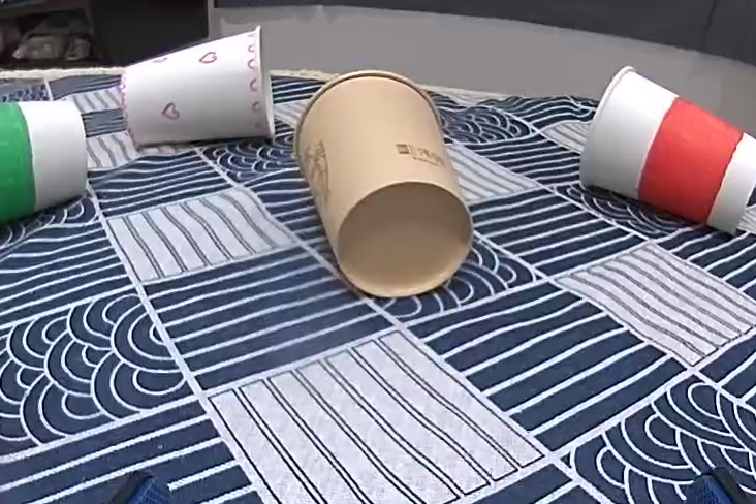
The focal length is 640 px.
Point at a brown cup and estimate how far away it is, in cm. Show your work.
Pixel: (373, 159)
Opposite edges: (316, 205), (449, 162)
Size in pixels = √((449 − 316)² + (205 − 162)²) = 140 px
True size ≈ 5.1 cm
Distance from the camera = focal length × true size / size in pixels = 640 × 5.1 / 140 = 23.3 cm
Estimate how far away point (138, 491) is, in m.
0.10
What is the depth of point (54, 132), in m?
0.26
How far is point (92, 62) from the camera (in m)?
0.92
